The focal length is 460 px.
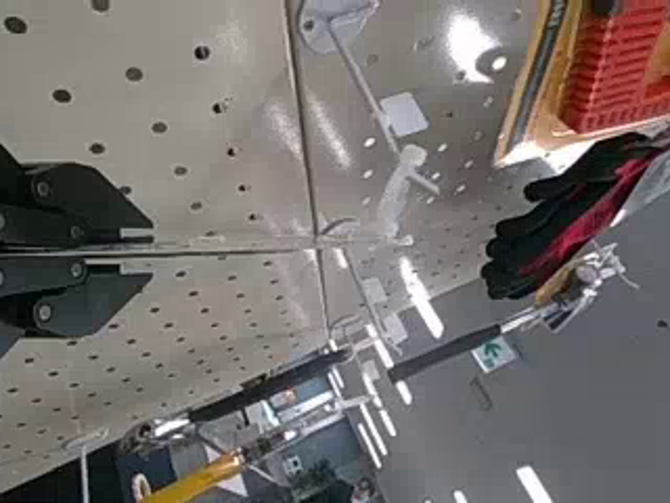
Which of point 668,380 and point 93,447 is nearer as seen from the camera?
point 93,447

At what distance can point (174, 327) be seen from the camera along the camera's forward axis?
35.3 centimetres

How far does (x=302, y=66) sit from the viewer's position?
21.7 cm

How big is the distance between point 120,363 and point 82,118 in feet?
0.764

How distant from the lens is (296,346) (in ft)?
1.636

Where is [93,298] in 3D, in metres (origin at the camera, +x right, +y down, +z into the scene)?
(-0.067, 0.013, 0.126)

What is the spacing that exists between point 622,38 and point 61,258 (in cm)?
19.7

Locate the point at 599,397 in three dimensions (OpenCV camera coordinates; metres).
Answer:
(1.226, 0.677, 2.075)

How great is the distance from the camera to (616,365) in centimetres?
194.7

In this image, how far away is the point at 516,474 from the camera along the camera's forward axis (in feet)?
9.247

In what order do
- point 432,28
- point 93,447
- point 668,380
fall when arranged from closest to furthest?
1. point 432,28
2. point 93,447
3. point 668,380

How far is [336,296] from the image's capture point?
0.437 meters

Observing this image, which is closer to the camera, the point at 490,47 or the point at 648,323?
the point at 490,47

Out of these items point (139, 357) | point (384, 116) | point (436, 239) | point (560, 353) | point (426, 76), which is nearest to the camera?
point (384, 116)

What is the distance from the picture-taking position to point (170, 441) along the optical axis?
0.277m

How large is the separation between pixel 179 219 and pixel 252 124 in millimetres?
72

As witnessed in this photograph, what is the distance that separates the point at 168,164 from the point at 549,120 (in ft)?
0.586

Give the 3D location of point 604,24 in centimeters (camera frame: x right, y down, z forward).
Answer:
(9.4, -8.0, 15.8)

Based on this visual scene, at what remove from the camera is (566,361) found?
2.229 meters

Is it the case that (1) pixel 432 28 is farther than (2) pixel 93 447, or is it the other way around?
(2) pixel 93 447

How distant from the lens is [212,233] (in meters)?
0.285

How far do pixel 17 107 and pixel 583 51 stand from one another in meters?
0.216

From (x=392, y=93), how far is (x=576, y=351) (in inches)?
89.76
